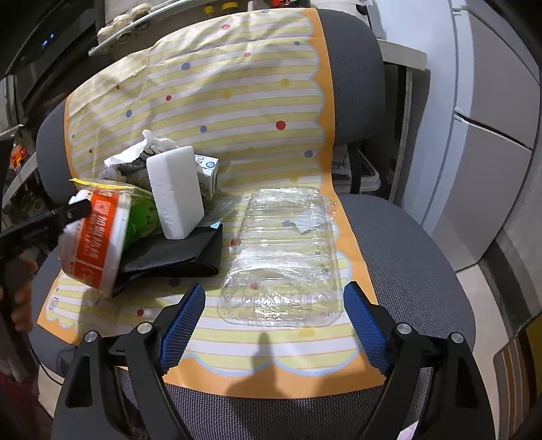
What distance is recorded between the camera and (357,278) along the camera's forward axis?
21.5 cm

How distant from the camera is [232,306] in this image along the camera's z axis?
210mm

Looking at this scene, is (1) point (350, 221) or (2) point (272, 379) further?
(1) point (350, 221)

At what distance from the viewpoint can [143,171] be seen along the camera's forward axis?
22.7 centimetres

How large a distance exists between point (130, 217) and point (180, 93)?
0.215 meters

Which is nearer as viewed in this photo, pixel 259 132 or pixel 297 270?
pixel 297 270

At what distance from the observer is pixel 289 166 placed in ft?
1.167

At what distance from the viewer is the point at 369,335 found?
0.072 m

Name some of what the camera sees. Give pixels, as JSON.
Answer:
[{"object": "clear plastic tray", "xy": [284, 257]}]

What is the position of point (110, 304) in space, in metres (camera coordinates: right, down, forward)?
(-0.218, 0.098, 0.204)

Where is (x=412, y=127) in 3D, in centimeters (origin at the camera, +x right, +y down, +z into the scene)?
(39.5, -29.3, 44.5)

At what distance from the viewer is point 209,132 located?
30.3cm

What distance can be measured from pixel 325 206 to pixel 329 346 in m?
0.214

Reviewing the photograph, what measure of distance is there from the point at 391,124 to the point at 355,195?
317mm

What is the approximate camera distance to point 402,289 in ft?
0.628

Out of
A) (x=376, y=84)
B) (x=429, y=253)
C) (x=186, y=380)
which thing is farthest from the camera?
(x=376, y=84)

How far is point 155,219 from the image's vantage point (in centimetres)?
23.5

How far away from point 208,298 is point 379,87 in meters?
0.404
